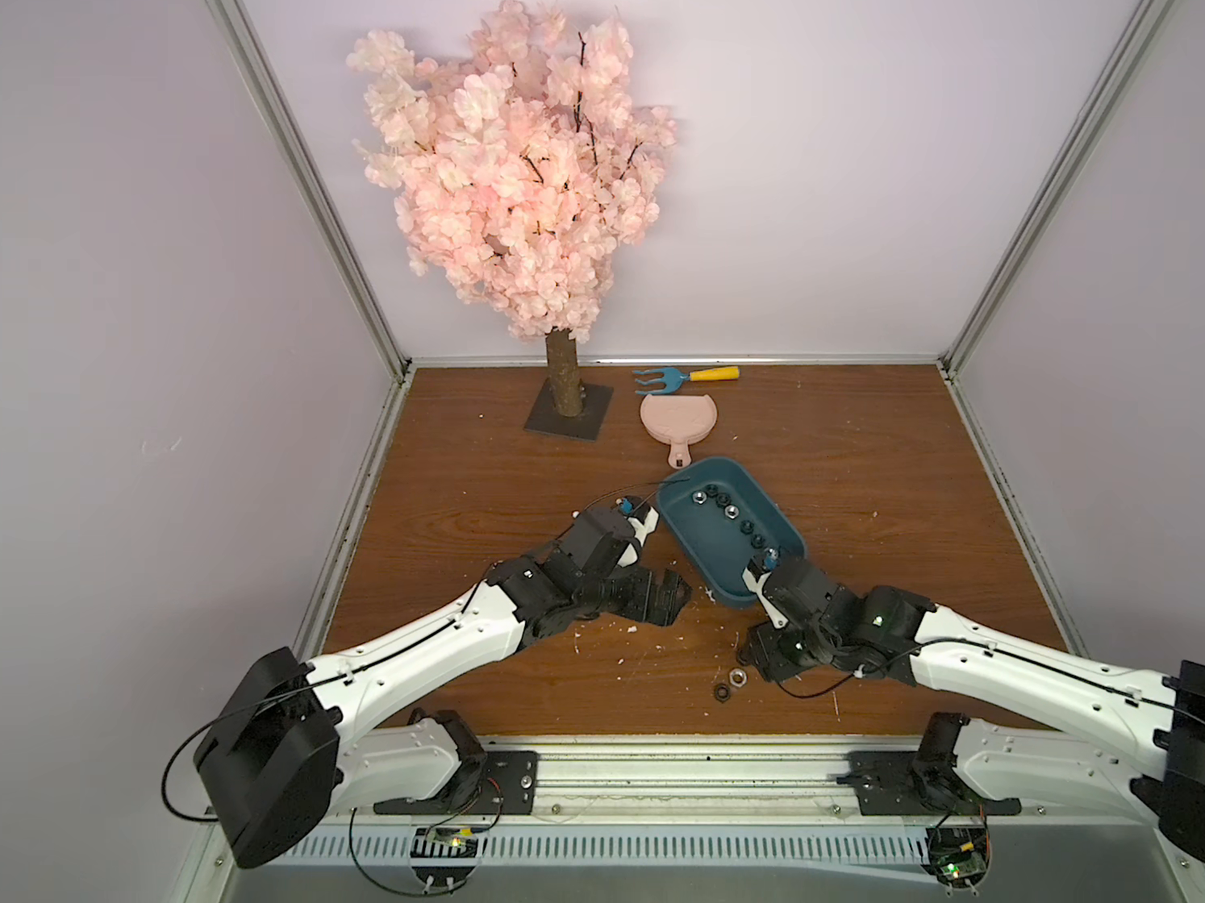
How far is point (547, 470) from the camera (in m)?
1.074
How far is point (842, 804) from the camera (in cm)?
73.4
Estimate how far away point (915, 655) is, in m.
0.531
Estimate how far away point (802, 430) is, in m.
1.123
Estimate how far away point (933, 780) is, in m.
0.646
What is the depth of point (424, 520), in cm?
100.4
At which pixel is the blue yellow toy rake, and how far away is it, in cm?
(669, 381), 119.2 cm
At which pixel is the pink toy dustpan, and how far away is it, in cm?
(678, 422), 113.3 cm
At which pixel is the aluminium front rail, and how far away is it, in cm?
(577, 782), 76.5 cm
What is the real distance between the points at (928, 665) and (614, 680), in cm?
45.5
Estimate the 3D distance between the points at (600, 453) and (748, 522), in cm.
30.2
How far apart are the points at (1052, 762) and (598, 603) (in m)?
0.463
